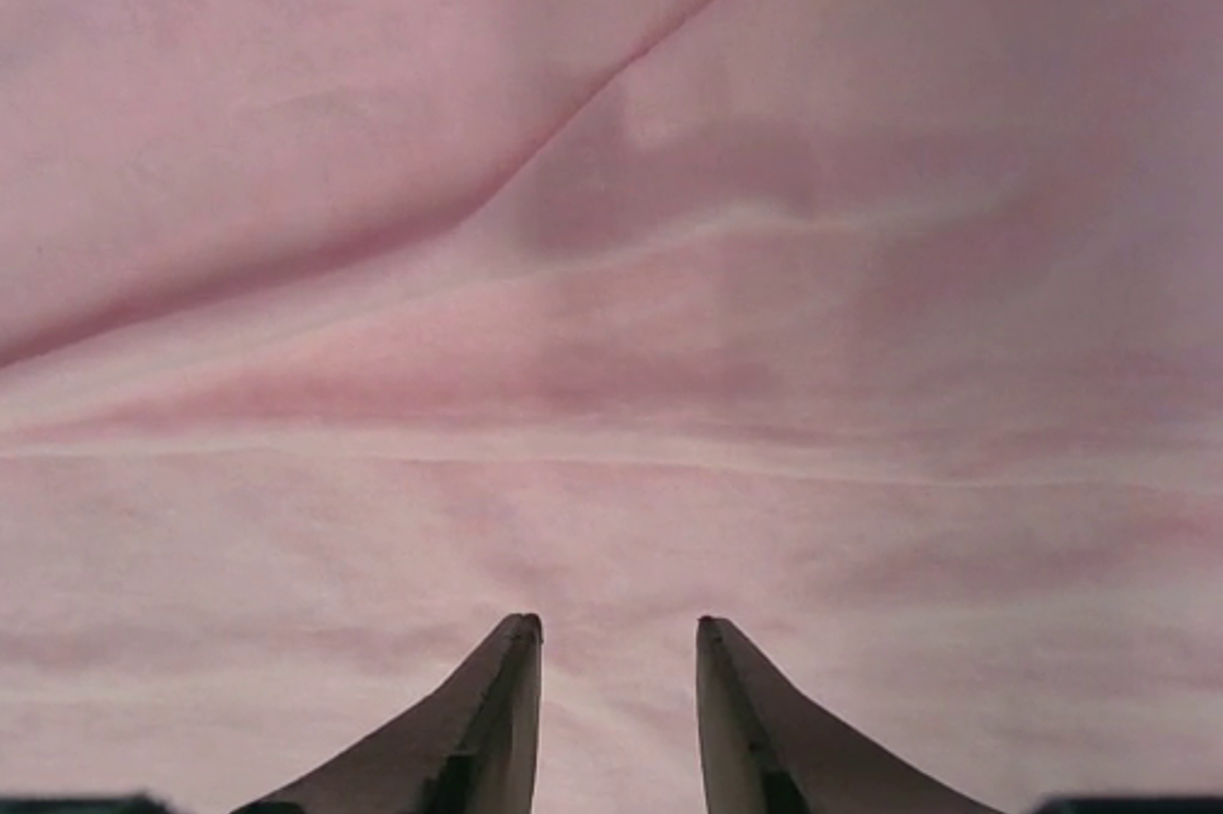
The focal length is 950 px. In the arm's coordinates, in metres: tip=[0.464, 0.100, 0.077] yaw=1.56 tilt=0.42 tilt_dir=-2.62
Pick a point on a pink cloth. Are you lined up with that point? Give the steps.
Pink cloth: at (888, 295)
Where the gripper would land: (683, 463)
Offset right in the image ≈ 0.038 m
Offset up in the image ≈ 0.039 m
Image right, in the arm's axes = (cos(yaw), sin(yaw)) = (cos(1.56), sin(1.56)) = (0.011, 1.000)
Image up, in the arm's axes = (-sin(yaw), cos(yaw)) = (-1.000, 0.011)
Move = offset right × image right + offset up × image up = 0.038 × (0.011, 1.000) + 0.039 × (-1.000, 0.011) = (-0.039, 0.038) m
New position = tip + move = (0.464, 0.100) + (-0.039, 0.038) = (0.425, 0.138) m
Distance to move = √((-0.039)² + 0.038²) = 0.054 m
Lined up (within 0.02 m)? 0.054 ≥ 0.02, so no
